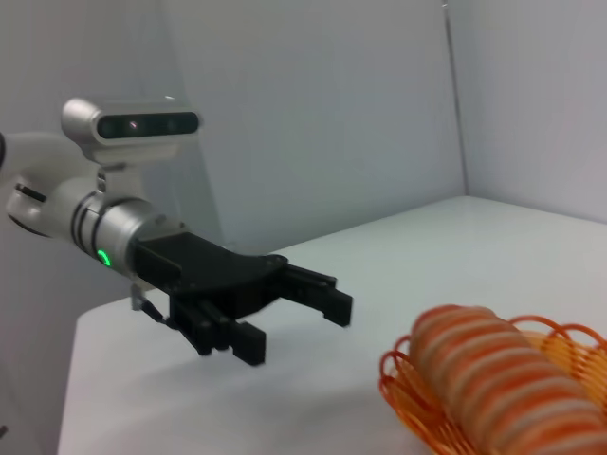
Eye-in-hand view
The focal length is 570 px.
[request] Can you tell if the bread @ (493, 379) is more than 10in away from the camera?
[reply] Yes.
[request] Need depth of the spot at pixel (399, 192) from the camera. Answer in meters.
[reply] Around 0.932m.
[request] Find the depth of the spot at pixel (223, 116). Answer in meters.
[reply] Around 0.839m.
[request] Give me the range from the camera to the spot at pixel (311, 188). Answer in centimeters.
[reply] Around 89.6cm.
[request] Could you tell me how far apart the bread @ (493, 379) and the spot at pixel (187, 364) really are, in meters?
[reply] Around 0.337m.
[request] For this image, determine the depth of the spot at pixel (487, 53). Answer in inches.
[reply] Around 31.7in.
